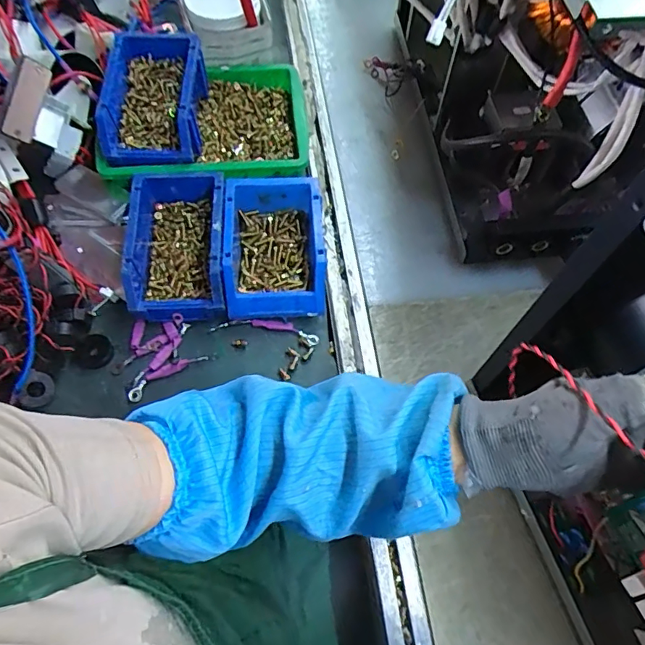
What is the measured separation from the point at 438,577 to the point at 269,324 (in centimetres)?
30.7

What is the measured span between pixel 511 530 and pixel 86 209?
1.923 ft

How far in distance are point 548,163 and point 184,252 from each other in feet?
1.543

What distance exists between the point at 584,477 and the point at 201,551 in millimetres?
244

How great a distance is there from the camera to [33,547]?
225 millimetres

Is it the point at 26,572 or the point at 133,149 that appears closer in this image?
the point at 26,572

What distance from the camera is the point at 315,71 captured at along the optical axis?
2.618 ft

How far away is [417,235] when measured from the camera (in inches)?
25.56

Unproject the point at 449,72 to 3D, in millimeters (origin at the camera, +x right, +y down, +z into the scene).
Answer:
(160, -315, 614)

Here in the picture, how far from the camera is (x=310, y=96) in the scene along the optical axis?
76.9 cm

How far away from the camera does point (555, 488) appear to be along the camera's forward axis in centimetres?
30.1

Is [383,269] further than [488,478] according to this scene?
Yes

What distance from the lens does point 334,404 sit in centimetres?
33.5

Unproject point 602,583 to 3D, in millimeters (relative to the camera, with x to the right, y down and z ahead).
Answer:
(254, 237, 443)

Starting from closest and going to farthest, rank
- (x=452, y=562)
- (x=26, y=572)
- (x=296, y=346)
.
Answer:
(x=26, y=572) < (x=452, y=562) < (x=296, y=346)

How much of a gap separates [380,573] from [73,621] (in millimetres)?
312

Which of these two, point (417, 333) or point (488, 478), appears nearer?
point (488, 478)

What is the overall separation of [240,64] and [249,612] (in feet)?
2.211

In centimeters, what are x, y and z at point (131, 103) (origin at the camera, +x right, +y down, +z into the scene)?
(-23.6, -27.0, 60.3)

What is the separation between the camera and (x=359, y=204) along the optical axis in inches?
26.56

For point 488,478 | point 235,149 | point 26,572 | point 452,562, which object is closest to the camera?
point 26,572

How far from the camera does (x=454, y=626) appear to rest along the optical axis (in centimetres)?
44.8

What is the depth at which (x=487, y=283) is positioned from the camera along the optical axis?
23.99 inches
